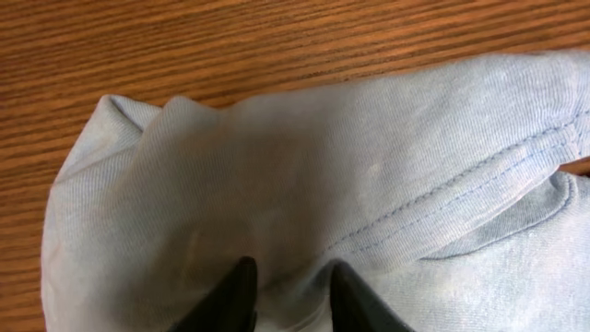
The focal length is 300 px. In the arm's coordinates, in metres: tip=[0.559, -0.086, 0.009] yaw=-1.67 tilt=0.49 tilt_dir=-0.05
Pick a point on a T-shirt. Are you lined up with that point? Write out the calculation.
T-shirt: pixel (370, 175)
Spot straight below the gripper: (293, 272)
Gap right in the image ~ 0.024 m
Gap up in the image ~ 0.031 m
Image right, in the arm's axes = (cos(yaw), sin(yaw)) = (cos(-1.67), sin(-1.67)) = (-0.099, -0.995)
Image up, in the arm's axes = (-sin(yaw), cos(yaw)) = (0.995, -0.099)
Move = gap right * image right + gap up * image up = 0.024 * (-0.099, -0.995) + 0.031 * (0.995, -0.099) = (0.028, -0.027) m
New position = tip + move = (0.559, -0.086) + (0.028, -0.027) = (0.587, -0.113) m
Length of the move = sqrt(0.028**2 + (-0.027)**2) = 0.039 m
Lined up (within 0.02 m)? 0.039 >= 0.02, so no
